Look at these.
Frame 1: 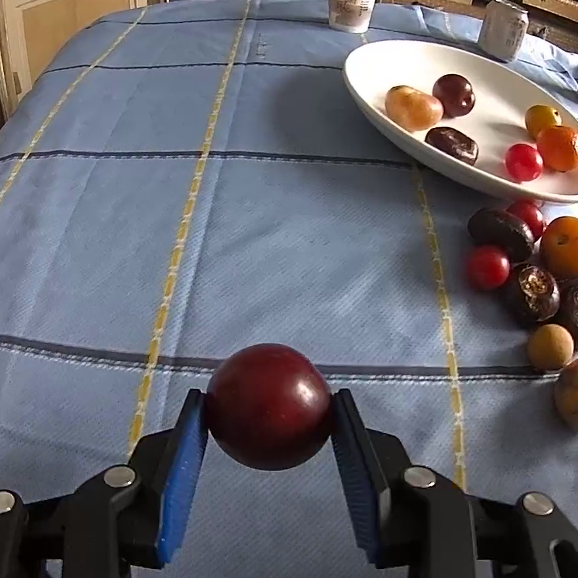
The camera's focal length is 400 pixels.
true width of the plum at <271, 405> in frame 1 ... 3.6 cm.
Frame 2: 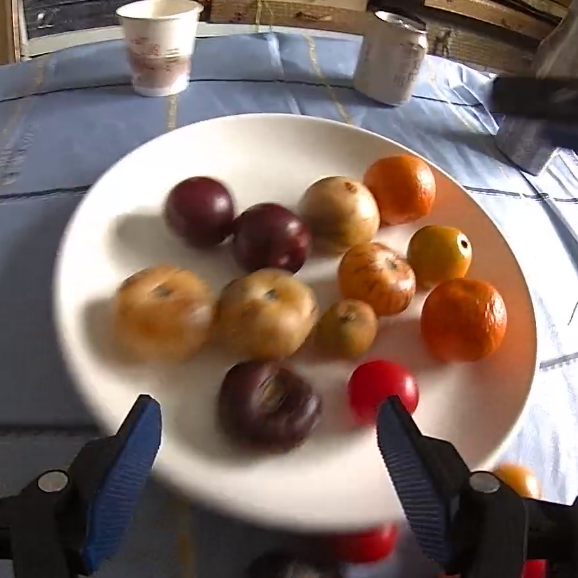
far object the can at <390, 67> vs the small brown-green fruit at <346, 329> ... The can.
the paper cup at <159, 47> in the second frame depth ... 28.5 cm.
